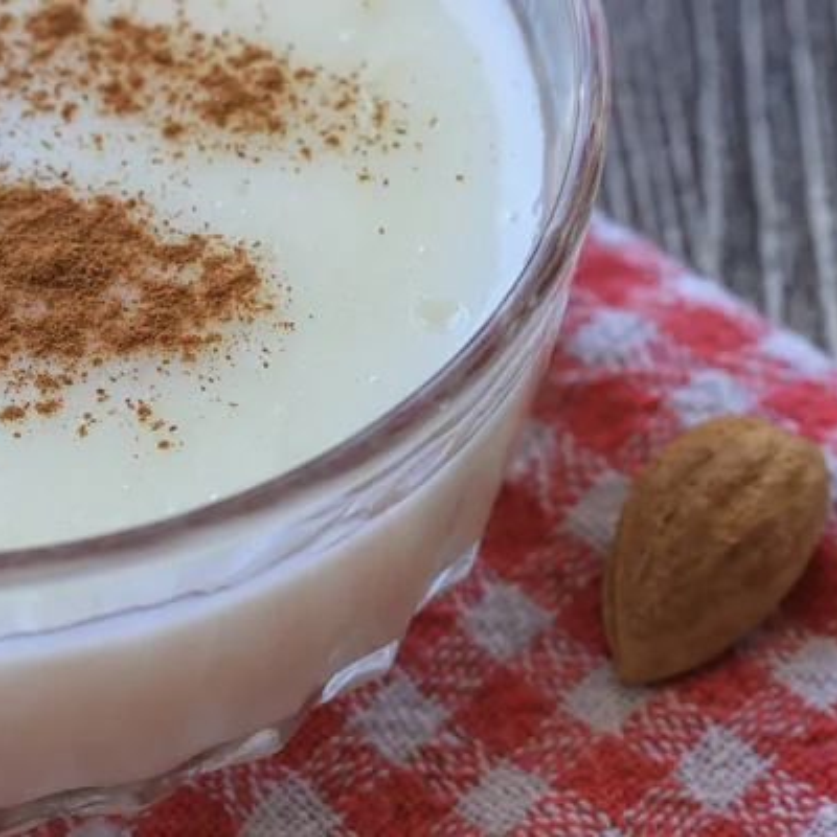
<question>From the camera, how far is the almond on cloth near column 710, row 545? Round it. Say it as you would aloud.</question>
<answer>twenty centimetres</answer>
<question>Okay, and how long is the almond on cloth near column 710, row 545? Round it. Say it as you would aloud.</question>
<answer>two centimetres</answer>
